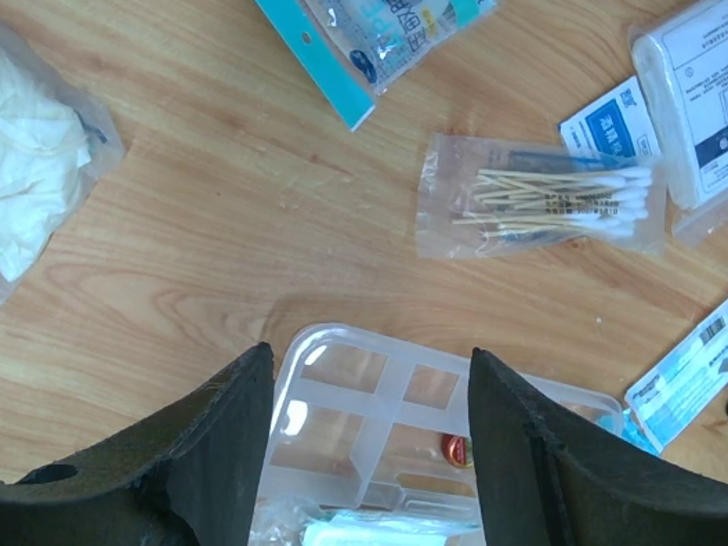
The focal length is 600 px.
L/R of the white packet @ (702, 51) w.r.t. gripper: Right
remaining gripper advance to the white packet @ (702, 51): 8in
